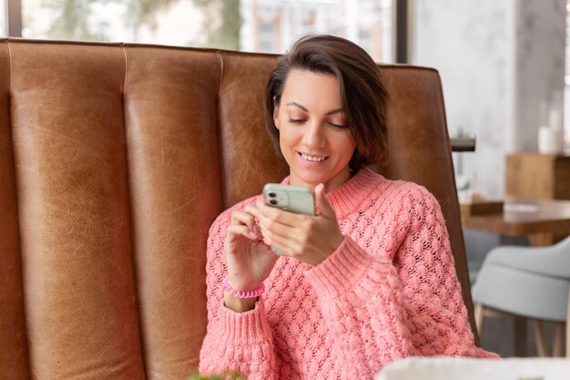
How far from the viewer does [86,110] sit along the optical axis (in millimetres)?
1267

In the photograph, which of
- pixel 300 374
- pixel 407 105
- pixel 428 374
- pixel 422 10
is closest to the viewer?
pixel 428 374

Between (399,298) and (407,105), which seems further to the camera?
(407,105)

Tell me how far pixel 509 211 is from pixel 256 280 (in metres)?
1.85

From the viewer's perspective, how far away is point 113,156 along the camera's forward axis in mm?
1290

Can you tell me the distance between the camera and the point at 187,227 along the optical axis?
4.34 feet

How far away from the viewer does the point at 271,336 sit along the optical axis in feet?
4.17

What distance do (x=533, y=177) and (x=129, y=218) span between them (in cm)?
336

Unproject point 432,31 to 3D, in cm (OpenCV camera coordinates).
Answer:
(101, -109, 463)

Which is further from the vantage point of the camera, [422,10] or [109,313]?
[422,10]

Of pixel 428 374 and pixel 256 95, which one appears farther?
pixel 256 95

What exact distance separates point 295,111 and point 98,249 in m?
0.45

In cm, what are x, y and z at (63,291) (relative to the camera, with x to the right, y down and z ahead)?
(-40, 18, 122)

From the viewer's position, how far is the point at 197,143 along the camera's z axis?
4.44 ft

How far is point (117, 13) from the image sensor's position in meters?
3.54

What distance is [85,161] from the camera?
125 centimetres

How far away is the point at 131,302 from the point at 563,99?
153 inches

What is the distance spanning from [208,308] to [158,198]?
235mm

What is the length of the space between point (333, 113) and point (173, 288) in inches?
17.9

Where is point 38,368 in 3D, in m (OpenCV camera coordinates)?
(-0.45, 0.32, 1.22)

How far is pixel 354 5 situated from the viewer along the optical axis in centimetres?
447

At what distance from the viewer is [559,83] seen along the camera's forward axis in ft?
14.5

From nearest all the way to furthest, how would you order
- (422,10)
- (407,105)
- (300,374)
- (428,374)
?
(428,374)
(300,374)
(407,105)
(422,10)
